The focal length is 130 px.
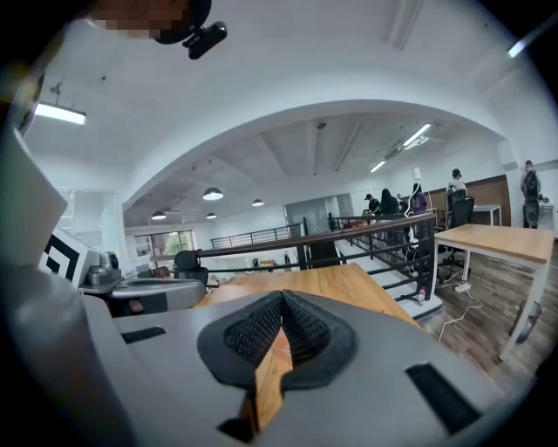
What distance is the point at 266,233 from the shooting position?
7.138 metres

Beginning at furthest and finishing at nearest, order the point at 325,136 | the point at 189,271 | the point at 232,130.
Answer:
1. the point at 325,136
2. the point at 232,130
3. the point at 189,271

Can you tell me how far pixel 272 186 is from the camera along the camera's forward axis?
6.897 meters

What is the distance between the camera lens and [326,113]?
111.8 cm

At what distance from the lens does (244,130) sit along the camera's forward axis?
123.2 cm

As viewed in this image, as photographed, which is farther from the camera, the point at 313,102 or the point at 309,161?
the point at 309,161

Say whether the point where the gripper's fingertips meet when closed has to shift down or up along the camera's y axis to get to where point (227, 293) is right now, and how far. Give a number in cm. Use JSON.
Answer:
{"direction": "down", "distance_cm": 40.7}

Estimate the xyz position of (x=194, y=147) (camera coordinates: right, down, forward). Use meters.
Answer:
(-1.037, -0.914, 1.283)

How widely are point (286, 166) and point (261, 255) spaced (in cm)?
443.1

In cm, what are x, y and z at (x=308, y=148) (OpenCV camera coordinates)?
(91.7, -261.7, 416.7)

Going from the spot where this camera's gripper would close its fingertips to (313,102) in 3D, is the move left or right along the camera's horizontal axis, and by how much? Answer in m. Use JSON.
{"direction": "right", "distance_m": 0.310}

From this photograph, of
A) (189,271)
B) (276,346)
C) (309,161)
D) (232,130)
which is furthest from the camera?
(309,161)

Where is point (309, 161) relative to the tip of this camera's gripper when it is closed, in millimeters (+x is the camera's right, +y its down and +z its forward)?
(1140, -2676, 4997)

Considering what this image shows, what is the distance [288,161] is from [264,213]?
3016 millimetres

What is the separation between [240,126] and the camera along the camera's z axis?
115.5 cm

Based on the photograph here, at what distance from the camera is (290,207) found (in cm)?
699.1

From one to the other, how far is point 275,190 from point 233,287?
21.105 feet

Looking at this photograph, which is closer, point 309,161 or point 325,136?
point 325,136

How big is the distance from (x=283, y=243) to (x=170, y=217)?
5744 mm

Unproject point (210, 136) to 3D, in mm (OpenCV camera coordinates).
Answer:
(-800, -988, 1221)

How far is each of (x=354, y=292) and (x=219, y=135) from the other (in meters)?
1.798

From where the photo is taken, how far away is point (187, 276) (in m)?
0.895

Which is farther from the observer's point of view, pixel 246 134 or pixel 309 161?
pixel 309 161

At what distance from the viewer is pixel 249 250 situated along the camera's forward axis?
3.852ft

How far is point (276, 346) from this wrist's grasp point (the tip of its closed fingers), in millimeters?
404

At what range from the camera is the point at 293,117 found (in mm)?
1142

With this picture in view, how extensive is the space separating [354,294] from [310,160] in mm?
5456
